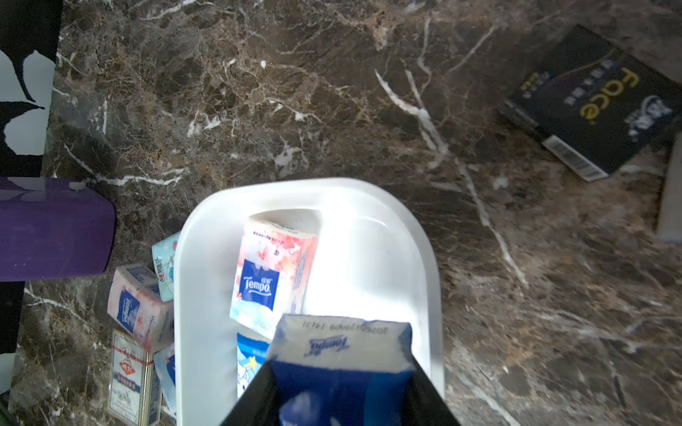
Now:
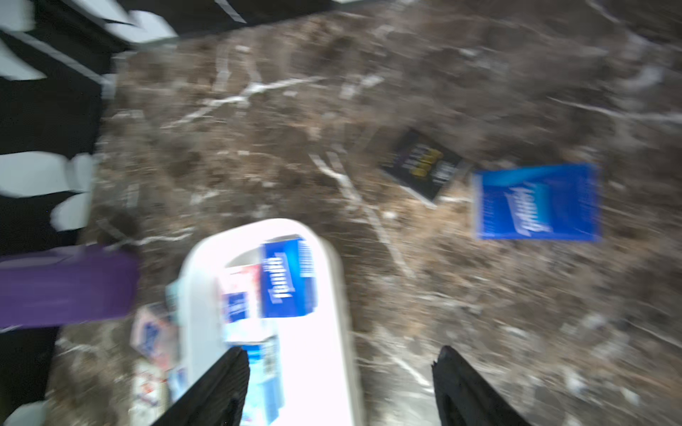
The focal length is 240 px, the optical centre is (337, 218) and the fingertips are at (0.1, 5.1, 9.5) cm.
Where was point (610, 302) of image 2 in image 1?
out of view
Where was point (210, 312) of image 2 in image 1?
[217, 294]
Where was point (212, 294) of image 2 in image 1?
[221, 270]
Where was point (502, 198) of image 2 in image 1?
out of view
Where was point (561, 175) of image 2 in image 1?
out of view
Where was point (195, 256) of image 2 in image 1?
[198, 216]
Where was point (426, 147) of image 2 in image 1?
[621, 67]
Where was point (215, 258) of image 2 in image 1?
[225, 220]
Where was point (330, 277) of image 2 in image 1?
[423, 284]
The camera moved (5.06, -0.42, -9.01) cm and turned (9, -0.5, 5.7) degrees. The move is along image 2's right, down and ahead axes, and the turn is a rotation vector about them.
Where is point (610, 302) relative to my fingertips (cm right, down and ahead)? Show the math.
In image 1: out of view, so can't triangulate
Depth ≈ 17.9 cm
Right of the camera ≈ 20.5 cm
Down from the camera ≈ 5.8 cm
Offset = (right, down, depth) - fingertips = (20.5, 5.8, 17.9) - (0.1, 5.1, 9.5) = (20.4, 0.7, 8.4) cm
Between the fingers? no
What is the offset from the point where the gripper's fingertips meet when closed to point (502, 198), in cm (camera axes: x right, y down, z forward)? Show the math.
In image 1: out of view, so can't triangulate
Depth ≈ 18.6 cm
Right of the camera = (x - centre x) * depth / focal length = (502 - 337) * 18.6 / 240 = 12.8 cm
Down from the camera = (y - centre y) * depth / focal length = (198 - 218) * 18.6 / 240 = -1.6 cm
Offset = (right, down, depth) - fingertips = (12.8, -1.6, 18.6) - (0.1, 5.1, 9.5) = (12.7, -6.7, 9.1) cm
Between the fingers? no
